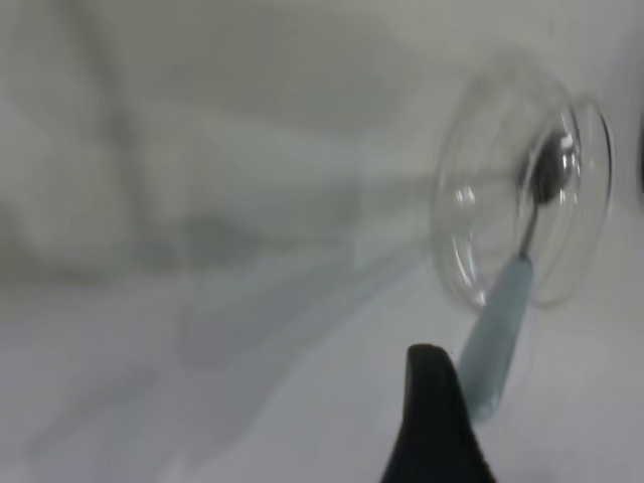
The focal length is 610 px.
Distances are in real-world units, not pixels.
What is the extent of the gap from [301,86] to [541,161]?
127mm

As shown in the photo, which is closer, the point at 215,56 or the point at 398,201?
the point at 215,56

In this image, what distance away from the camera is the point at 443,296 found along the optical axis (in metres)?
0.211

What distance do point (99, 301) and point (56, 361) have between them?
0.53 inches

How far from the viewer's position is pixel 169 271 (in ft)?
0.431

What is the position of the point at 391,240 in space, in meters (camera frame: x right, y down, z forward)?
(0.019, -0.002, 0.185)

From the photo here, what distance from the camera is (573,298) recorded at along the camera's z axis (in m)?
0.292

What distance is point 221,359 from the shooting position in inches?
5.78

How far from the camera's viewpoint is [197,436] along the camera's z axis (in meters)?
0.147

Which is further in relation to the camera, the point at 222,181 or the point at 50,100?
the point at 222,181

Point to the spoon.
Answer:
(502, 322)

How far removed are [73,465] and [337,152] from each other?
9.4cm

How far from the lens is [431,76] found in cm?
18.2

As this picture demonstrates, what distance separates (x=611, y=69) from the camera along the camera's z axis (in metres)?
0.269

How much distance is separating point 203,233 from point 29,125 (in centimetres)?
4.2

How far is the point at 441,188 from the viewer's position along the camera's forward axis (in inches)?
7.74

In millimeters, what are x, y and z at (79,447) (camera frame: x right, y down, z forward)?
(-50, 40, 125)

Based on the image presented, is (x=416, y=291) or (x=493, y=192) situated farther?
(x=493, y=192)
